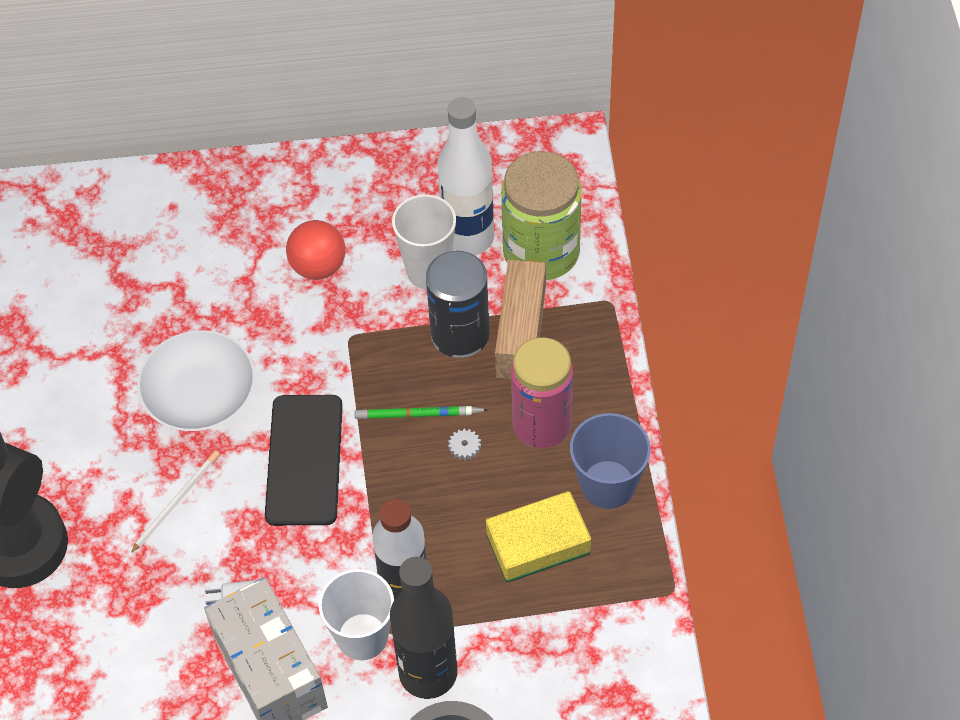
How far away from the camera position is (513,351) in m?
2.13

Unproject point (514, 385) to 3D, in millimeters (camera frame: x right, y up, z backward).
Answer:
(36, -27, -2040)

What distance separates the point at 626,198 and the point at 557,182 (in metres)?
1.34

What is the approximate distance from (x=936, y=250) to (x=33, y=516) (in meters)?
0.98

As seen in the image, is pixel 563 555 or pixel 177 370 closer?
pixel 563 555

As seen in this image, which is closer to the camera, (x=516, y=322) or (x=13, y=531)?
(x=13, y=531)

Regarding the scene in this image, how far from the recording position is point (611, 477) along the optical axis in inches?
82.51

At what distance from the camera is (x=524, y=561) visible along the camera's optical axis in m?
2.01

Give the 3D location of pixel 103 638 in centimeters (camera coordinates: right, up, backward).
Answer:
(-38.8, -28.7, -201.7)

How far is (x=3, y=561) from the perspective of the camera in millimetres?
2028

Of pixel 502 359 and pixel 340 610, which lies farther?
pixel 502 359

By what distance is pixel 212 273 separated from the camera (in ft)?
7.40

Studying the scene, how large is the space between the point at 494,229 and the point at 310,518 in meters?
0.43

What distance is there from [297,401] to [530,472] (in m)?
0.27

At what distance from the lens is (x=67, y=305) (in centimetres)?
223.9

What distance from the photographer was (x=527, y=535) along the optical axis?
202.6 cm

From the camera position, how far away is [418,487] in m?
2.10

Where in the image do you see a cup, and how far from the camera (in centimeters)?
(423, 233), 223.0 centimeters

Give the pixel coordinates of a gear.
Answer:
(462, 439)
